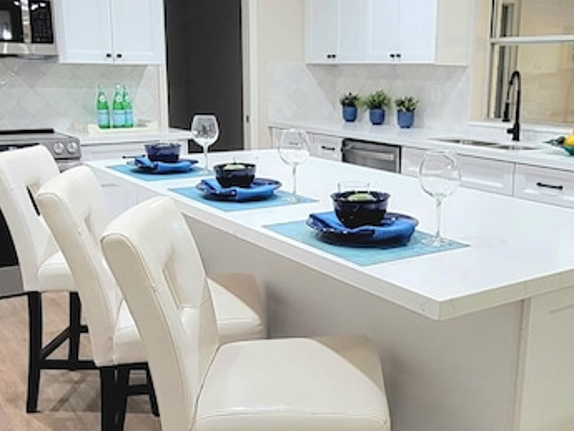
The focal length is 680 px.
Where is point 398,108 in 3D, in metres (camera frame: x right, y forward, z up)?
(0.84, 4.98, 0.78)

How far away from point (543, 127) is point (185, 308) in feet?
10.2

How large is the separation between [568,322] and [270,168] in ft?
4.99

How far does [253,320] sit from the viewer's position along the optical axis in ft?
6.70

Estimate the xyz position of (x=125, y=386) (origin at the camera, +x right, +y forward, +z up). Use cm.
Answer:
(-51, 229, -56)

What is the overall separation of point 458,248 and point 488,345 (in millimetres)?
232

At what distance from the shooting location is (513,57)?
4438mm

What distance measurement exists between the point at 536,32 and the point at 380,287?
3.53 metres

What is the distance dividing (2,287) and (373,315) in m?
2.96

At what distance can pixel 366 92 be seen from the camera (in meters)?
5.50

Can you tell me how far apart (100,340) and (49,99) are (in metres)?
3.10

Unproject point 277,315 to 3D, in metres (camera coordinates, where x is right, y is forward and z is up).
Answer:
(-0.02, 2.40, -0.35)

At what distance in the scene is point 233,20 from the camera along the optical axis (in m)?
6.11

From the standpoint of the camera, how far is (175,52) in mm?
6932

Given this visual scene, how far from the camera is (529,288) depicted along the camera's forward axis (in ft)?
4.40

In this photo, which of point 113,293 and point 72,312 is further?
point 72,312

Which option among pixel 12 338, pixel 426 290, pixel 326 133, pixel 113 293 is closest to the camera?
pixel 426 290

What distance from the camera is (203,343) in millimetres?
1774

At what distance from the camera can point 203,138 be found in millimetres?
2750

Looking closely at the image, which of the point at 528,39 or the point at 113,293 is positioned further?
the point at 528,39

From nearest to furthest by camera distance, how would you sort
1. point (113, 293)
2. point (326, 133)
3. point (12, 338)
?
point (113, 293) < point (12, 338) < point (326, 133)

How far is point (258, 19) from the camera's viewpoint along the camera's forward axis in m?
5.45

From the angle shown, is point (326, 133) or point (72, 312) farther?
point (326, 133)
